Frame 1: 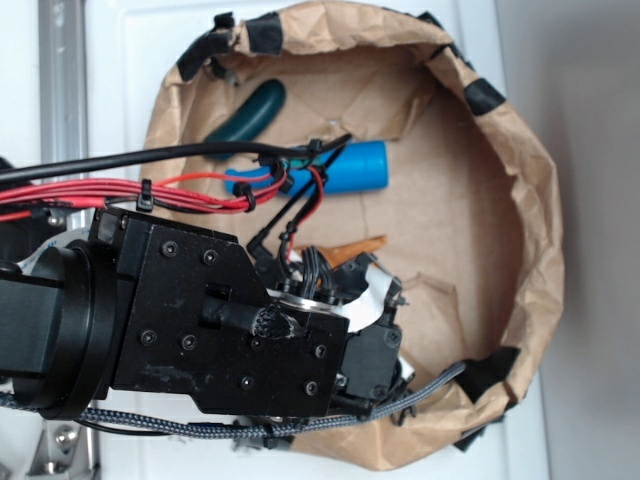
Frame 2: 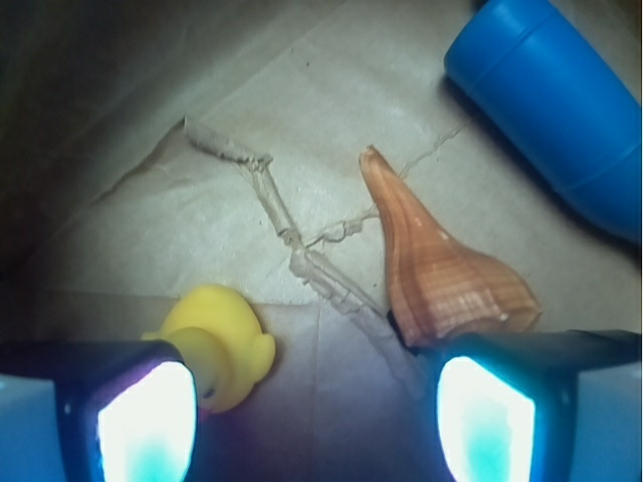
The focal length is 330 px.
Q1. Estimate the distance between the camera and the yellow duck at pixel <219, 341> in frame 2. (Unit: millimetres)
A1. 86

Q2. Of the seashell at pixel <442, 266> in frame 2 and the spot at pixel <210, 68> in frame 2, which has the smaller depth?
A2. seashell at pixel <442, 266> in frame 2

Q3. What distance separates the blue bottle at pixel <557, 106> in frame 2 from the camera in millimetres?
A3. 83

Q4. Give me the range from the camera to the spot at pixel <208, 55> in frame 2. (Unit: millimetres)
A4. 112

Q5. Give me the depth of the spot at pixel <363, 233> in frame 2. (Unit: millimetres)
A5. 103

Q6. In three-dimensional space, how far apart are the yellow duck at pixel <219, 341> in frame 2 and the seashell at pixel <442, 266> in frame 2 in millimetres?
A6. 60

